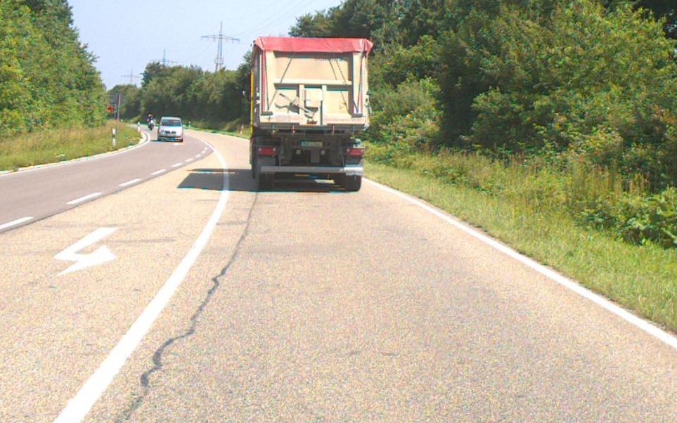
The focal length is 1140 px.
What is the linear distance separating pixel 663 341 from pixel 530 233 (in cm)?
747

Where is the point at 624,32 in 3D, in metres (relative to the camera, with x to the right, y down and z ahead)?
(8.70, -5.17, 34.05)

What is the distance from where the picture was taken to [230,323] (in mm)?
8920

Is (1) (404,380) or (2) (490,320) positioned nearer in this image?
(1) (404,380)

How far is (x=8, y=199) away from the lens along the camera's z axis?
840 inches

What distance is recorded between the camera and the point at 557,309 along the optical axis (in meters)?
9.71

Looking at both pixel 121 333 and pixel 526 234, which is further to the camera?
pixel 526 234

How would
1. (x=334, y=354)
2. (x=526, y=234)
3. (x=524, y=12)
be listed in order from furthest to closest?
1. (x=524, y=12)
2. (x=526, y=234)
3. (x=334, y=354)

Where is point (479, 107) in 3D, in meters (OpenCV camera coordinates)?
(4.89, -3.44, 39.24)

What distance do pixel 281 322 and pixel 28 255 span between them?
4.96m

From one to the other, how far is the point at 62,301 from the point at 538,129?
27988mm

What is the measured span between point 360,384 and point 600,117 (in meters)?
26.2

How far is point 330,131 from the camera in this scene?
81.5ft

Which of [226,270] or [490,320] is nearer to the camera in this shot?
[490,320]

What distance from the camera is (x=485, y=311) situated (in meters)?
9.67

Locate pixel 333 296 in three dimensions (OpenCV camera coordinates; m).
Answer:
(-0.04, 0.73, 10.45)

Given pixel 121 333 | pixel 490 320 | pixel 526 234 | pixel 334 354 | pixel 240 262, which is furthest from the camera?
pixel 526 234

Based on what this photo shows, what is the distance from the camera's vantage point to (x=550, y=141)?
1298 inches

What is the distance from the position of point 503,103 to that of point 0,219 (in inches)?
908

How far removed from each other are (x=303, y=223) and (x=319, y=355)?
10.1 m

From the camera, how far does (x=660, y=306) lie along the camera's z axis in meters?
9.63

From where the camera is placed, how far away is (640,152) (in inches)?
1032

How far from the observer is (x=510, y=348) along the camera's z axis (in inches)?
318
